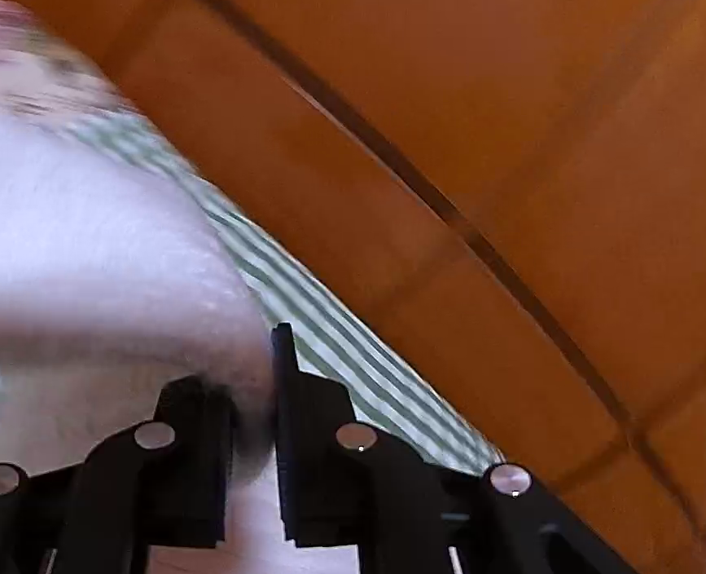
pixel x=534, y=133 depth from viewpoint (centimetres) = 44.0
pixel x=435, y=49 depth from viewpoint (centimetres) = 42.3
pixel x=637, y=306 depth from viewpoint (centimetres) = 49.3
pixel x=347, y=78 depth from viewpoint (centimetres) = 44.6
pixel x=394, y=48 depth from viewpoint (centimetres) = 42.8
